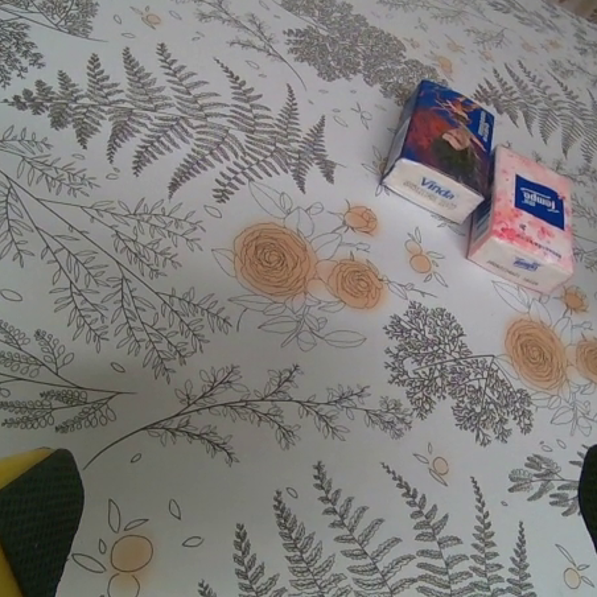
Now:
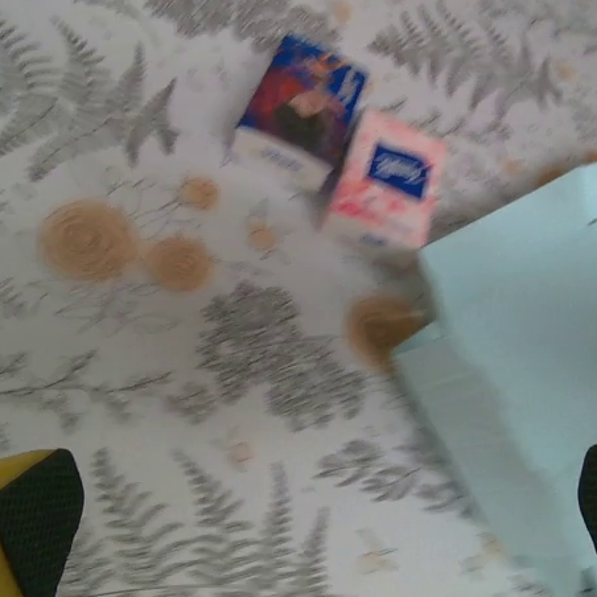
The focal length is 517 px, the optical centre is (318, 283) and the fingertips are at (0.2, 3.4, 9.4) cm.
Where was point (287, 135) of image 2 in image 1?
[444, 166]
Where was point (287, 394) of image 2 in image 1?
[469, 409]
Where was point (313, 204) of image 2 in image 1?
[458, 233]
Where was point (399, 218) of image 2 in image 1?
[549, 243]
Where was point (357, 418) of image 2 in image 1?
[531, 433]
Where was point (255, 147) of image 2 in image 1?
[410, 178]
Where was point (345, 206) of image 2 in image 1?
[504, 231]
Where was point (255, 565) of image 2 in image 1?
[472, 581]
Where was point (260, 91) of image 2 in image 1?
[413, 127]
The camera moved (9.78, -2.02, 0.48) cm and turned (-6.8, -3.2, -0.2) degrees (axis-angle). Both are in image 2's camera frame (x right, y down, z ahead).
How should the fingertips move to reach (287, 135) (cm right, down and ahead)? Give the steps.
Match in image 1: (444, 166)
Lens distortion: small
Corrected for the turn = (444, 166) rotated by (6.8, 3.2, 0.2) degrees = (481, 97)
Disparity in x = 481 − 287 = 194 px
Pixels from centre = 481 − 318 = 163 px
Depth = (focal length × move right − pixels from centre × move ahead) ÷ disparity = (517 × 9.78 − 163 × 0.48) ÷ 194 = (5056.26 − 78.24) ÷ 194 = 4978.02 ÷ 194 = 25.7 cm
Right of the camera = (x − centre x) × depth ÷ focal length = (287 − 318) × 25.7 ÷ 517 = -1.5 cm
Down from the camera = (y − centre y) × depth ÷ focal length = (135 − 283) × 25.7 ÷ 517 = -7.4 cm
Offset = (right, down, depth) − fingertips = (-1.5, -7.4, 25.7) − (0.2, 3.4, 9.4) = (-1.7, -10.8, 16.3) cm
Is that point where the fingertips would close? no
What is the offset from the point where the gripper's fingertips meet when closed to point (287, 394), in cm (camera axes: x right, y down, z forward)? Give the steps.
Match in image 1: (469, 409)
Lens distortion: small
Corrected for the turn = (469, 409) rotated by (6.8, 3.2, 0.2) degrees = (497, 348)
Disparity in x = 497 − 287 = 210 px
Pixels from centre = 497 − 318 = 179 px
Depth = (focal length × move right − pixels from centre × move ahead) ÷ disparity = (517 × 9.78 − 179 × 0.48) ÷ 210 = (5056.26 − 85.92) ÷ 210 = 4970.34 ÷ 210 = 23.7 cm
Right of the camera = (x − centre x) × depth ÷ focal length = (287 − 318) × 23.7 ÷ 517 = -1.4 cm
Down from the camera = (y − centre y) × depth ÷ focal length = (394 − 283) × 23.7 ÷ 517 = 5.1 cm
Offset = (right, down, depth) − fingertips = (-1.4, 5.1, 23.7) − (0.2, 3.4, 9.4) = (-1.6, 1.7, 14.3) cm
Is that point where the fingertips would close? no
